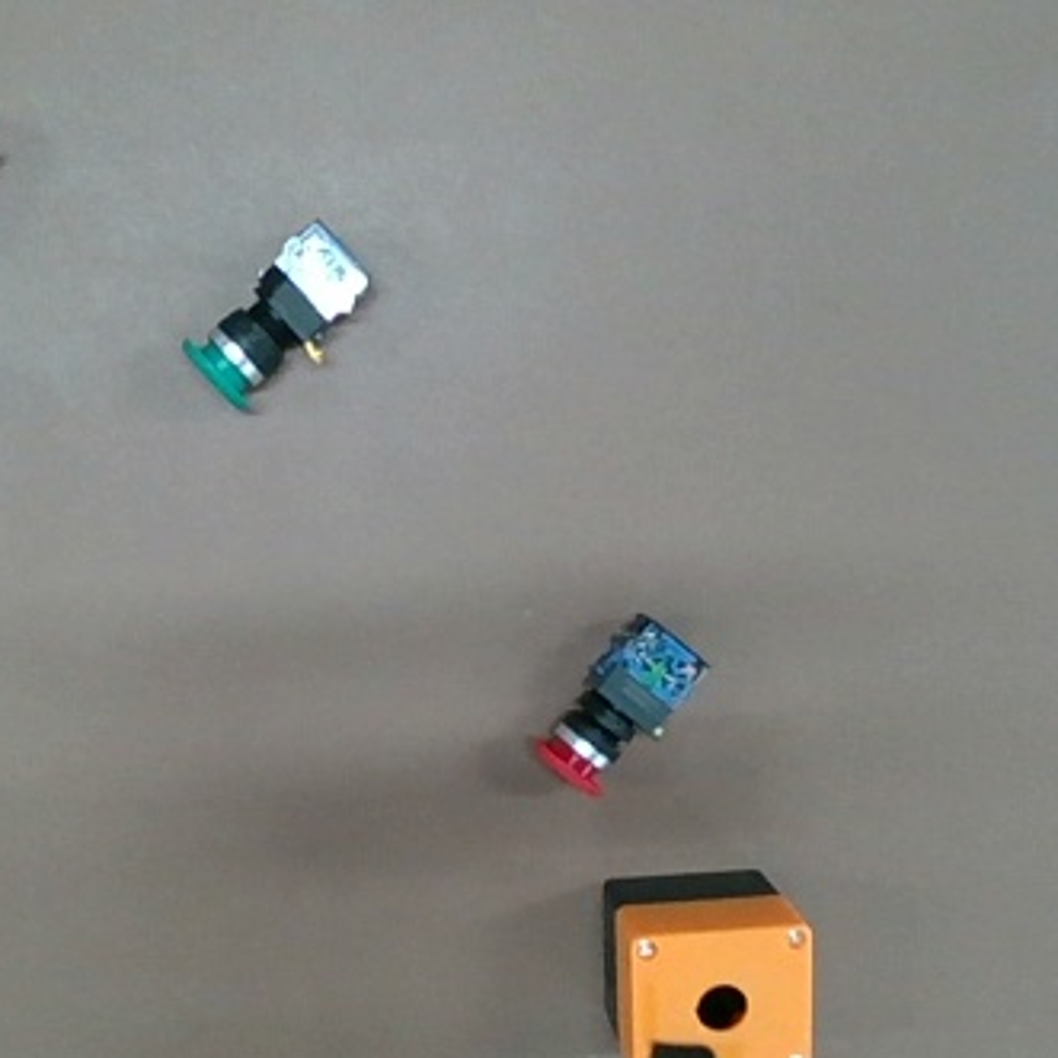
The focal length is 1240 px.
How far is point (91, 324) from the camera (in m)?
0.529
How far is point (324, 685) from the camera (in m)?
0.560
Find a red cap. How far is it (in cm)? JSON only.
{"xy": [554, 755], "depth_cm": 54.8}
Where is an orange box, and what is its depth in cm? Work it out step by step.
Pixel: (711, 950)
Edges: (609, 980), (810, 974)
Size in pixels = √((810 − 609)² + (980 − 974)²) = 201 px
Real size ≈ 8.5 cm
Distance = focal length × real size / size in pixels = 1240 × 8.5 / 201 = 52.4 cm
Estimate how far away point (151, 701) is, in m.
0.561
